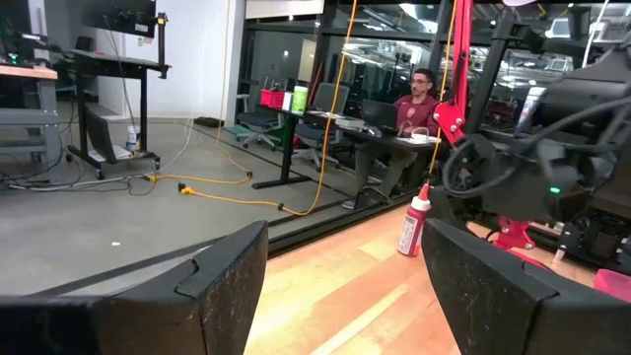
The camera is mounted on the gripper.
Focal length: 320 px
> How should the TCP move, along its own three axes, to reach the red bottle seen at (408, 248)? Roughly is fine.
13 cm to the right, 22 cm down, 35 cm forward.
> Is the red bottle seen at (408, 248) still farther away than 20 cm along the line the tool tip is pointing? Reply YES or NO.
YES.
